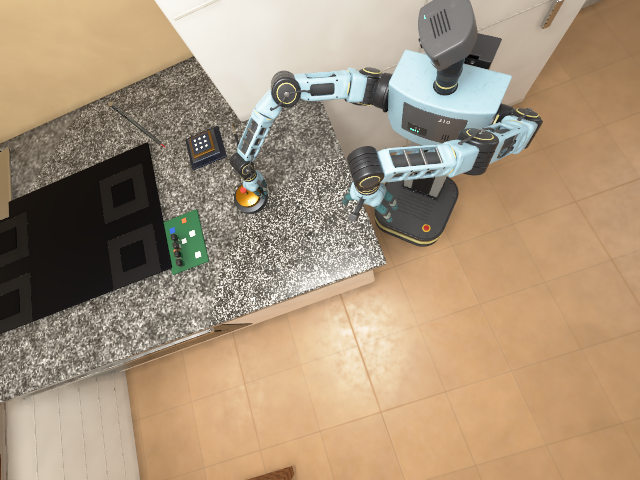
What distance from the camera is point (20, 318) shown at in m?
1.491

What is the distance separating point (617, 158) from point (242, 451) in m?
3.024

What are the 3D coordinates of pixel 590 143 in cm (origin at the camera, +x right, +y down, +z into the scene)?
(176.2, -62.9, 208.9)

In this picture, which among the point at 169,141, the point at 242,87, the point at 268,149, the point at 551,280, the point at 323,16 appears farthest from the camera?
the point at 551,280

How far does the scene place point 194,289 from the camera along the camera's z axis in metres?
1.386

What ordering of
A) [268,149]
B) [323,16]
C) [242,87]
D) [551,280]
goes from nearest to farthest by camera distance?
[323,16]
[242,87]
[268,149]
[551,280]

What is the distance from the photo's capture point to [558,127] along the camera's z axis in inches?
84.72

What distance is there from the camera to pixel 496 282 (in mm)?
1997

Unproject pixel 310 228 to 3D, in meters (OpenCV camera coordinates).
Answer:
(-0.040, -0.049, 1.353)

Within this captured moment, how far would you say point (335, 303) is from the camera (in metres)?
2.151

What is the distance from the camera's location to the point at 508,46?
165.6 cm

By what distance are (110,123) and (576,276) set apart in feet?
9.150

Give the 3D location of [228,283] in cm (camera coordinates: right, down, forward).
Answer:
(-38.9, 18.5, 136.3)

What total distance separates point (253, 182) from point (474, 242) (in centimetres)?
152.8

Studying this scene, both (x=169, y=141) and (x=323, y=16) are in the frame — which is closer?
(x=323, y=16)

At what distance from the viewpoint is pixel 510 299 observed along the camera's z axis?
6.428ft

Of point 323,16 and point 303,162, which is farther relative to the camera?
point 303,162

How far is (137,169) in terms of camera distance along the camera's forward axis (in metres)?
1.570

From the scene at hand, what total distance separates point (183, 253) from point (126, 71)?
3.423ft

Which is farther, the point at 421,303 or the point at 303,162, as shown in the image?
the point at 421,303

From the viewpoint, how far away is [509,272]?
1996mm

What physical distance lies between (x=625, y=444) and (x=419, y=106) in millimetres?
2113

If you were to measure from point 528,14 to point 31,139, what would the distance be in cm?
263.9
